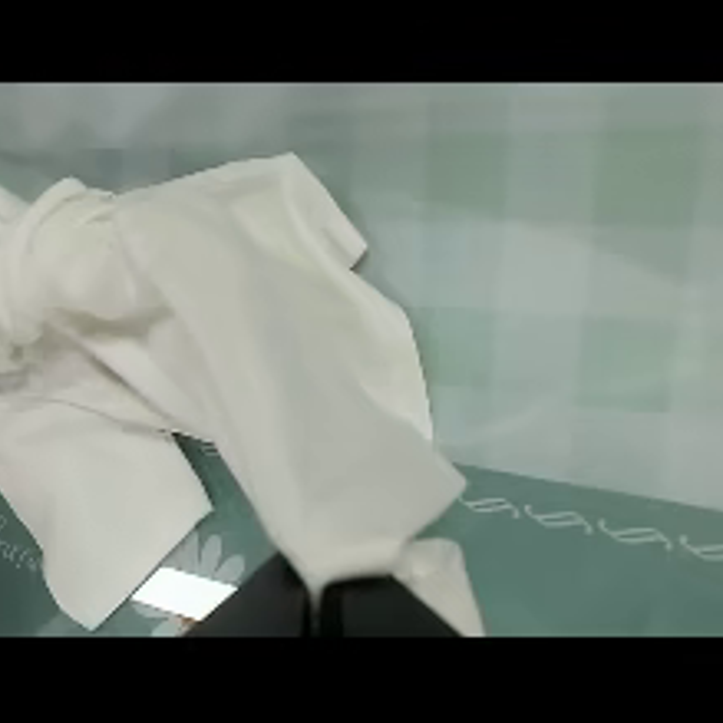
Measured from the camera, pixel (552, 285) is 362 mm away.
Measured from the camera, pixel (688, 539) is 355 mm away.
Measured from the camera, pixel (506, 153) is 361 mm away.
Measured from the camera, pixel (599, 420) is 363 mm away.
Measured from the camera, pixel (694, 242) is 335 mm away.
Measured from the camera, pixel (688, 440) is 348 mm away.
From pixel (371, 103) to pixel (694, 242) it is 165 mm.
